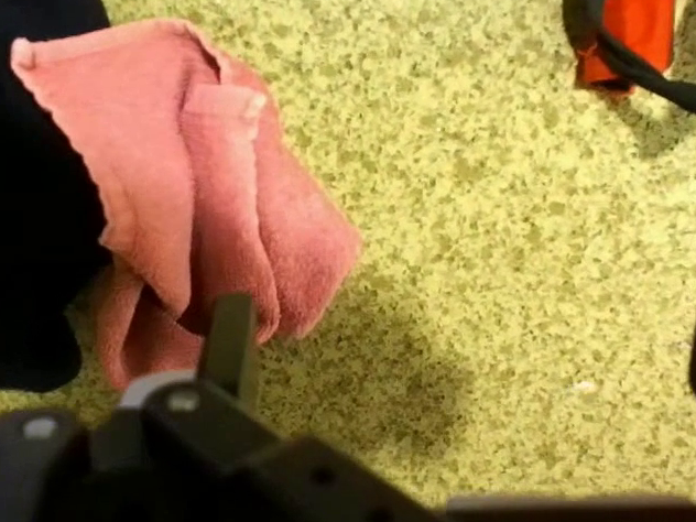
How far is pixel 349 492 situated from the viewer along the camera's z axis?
0.089 metres

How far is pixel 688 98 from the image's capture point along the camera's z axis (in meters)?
0.360

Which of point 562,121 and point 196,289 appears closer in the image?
point 196,289

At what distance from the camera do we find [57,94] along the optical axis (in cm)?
34.4

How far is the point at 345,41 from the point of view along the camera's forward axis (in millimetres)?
403

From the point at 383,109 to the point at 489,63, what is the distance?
0.190 feet

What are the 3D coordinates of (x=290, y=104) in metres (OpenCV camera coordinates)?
(-0.030, -0.081, 0.412)

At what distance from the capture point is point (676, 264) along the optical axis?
44.3cm

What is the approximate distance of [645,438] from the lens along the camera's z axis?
0.476 metres

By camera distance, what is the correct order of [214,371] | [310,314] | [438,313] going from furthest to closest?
[438,313] → [310,314] → [214,371]

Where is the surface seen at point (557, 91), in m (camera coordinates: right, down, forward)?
(0.107, -0.087, 0.413)

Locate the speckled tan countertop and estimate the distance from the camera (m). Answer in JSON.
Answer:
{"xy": [499, 172], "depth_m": 0.425}

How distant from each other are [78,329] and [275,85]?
174 millimetres

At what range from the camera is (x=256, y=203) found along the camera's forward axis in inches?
15.37

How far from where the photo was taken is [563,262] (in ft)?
1.448

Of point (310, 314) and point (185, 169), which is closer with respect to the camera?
point (185, 169)

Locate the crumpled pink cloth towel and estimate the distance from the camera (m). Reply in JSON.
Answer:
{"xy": [202, 172], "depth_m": 0.376}

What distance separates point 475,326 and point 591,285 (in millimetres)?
67

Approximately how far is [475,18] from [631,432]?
0.829 ft
